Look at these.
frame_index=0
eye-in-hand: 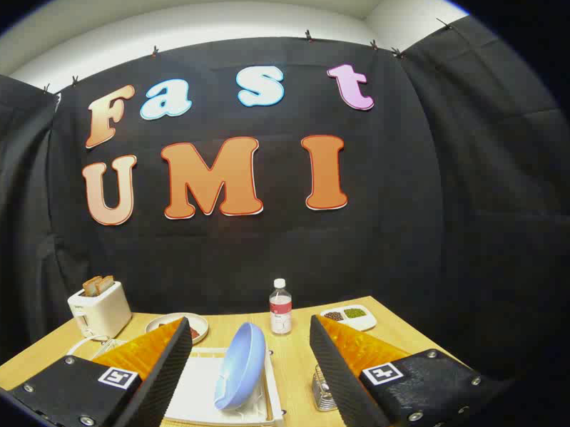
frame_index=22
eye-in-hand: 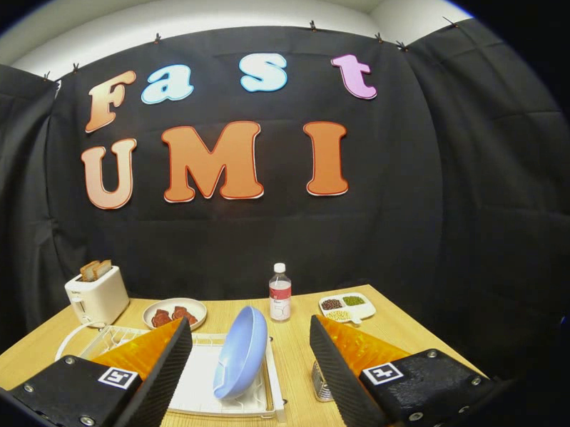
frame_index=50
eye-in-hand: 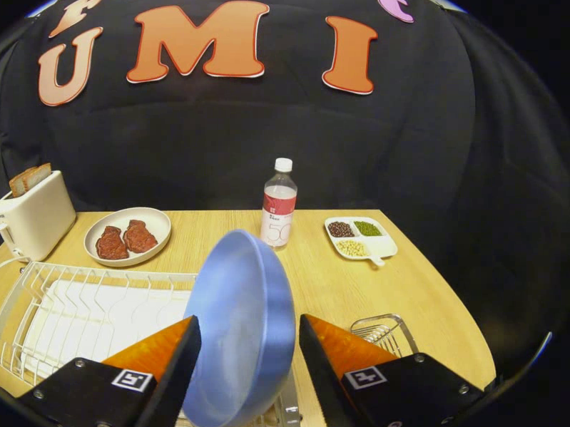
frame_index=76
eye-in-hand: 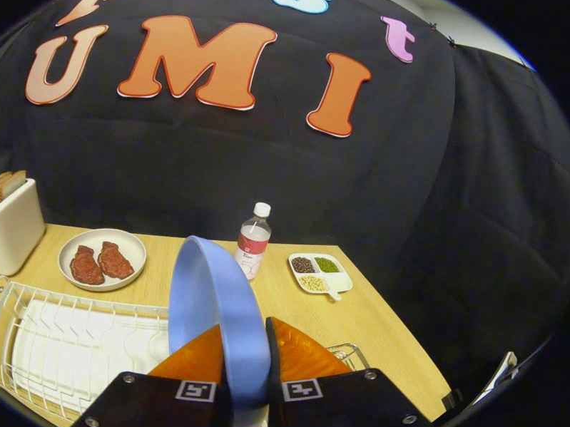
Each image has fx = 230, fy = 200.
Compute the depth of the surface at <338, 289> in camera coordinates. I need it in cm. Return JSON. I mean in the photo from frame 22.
{"estimate_cm": 79.7}
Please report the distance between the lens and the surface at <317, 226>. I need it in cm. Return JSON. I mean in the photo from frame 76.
{"estimate_cm": 77.4}
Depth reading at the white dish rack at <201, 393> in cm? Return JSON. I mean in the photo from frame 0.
{"estimate_cm": 29.2}
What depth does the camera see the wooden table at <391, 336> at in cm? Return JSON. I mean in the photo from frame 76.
{"estimate_cm": 41.2}
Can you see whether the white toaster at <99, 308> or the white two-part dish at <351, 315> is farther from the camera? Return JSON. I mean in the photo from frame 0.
{"estimate": "white two-part dish"}
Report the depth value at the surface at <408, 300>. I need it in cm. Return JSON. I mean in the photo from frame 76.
{"estimate_cm": 80.8}
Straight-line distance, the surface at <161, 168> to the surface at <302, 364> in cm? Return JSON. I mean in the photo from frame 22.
{"estimate_cm": 79.8}
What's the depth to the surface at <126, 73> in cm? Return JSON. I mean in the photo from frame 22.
{"estimate_cm": 65.5}
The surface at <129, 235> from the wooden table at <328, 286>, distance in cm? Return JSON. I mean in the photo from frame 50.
{"estimate_cm": 39.9}
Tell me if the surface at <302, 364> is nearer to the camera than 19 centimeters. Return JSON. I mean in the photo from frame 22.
{"estimate": false}
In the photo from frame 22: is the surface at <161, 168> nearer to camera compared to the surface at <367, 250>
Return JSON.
{"estimate": true}
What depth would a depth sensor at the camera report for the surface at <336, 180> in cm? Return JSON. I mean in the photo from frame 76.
{"estimate_cm": 71.3}
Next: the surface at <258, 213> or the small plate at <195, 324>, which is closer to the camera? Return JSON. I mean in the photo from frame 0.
{"estimate": "small plate at <195, 324>"}
